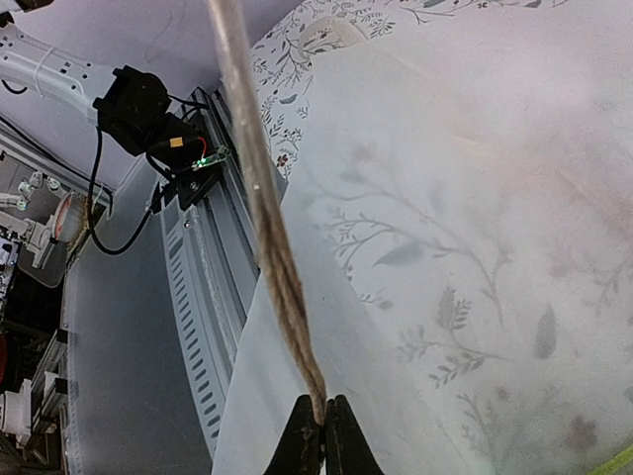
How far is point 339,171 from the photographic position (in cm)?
26.3

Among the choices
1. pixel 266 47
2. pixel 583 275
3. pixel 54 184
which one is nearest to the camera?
pixel 583 275

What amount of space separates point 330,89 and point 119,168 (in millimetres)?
504

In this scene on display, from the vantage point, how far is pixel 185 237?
36.4 cm

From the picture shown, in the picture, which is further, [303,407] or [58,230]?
[58,230]

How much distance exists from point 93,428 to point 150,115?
0.43 m

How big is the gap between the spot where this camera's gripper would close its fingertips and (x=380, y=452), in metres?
0.10

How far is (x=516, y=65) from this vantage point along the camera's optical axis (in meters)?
0.20

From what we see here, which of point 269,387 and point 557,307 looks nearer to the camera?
point 557,307

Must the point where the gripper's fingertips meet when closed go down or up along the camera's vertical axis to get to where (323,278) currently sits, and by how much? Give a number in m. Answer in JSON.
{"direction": "up", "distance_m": 0.023}

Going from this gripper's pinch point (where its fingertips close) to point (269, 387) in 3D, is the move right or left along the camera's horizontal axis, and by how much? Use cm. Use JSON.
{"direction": "left", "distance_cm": 3.5}

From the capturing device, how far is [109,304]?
437 millimetres

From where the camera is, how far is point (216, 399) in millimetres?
243

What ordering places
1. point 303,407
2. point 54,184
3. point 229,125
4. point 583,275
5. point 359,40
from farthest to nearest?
point 54,184, point 229,125, point 359,40, point 583,275, point 303,407

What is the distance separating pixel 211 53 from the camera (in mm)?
543

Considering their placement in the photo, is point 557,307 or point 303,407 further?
point 557,307

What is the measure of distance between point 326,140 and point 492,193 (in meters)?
0.15

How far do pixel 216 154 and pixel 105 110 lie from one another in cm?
14.4

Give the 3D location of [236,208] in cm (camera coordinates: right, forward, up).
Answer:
(-8.0, 32.7, 2.7)

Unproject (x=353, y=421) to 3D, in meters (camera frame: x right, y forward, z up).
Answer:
(0.009, 0.076, -0.047)

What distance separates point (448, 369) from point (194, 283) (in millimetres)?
250

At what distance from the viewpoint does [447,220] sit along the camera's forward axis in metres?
0.20

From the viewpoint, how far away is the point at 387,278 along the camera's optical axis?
20.5 centimetres

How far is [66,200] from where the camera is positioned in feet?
2.02

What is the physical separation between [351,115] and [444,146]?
0.320 ft

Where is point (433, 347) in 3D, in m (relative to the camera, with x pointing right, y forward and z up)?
(0.064, 0.171, -0.062)

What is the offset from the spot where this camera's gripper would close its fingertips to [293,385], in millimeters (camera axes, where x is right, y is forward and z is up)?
(-18, 115, -47)
